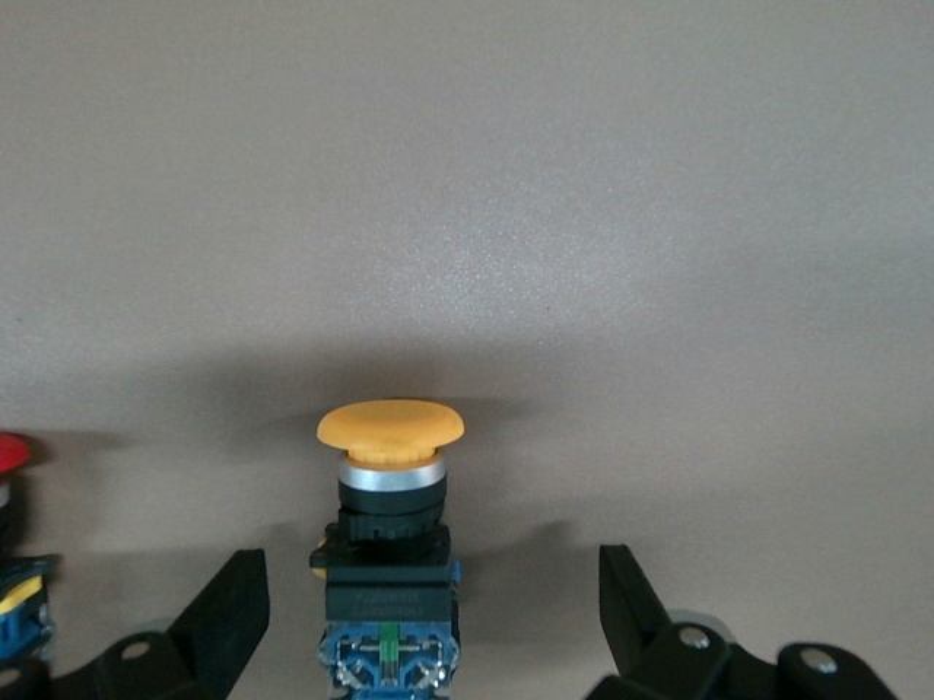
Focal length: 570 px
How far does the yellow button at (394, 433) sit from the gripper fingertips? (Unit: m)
0.040 m

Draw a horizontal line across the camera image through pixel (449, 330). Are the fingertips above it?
no

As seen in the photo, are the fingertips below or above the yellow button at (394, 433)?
below

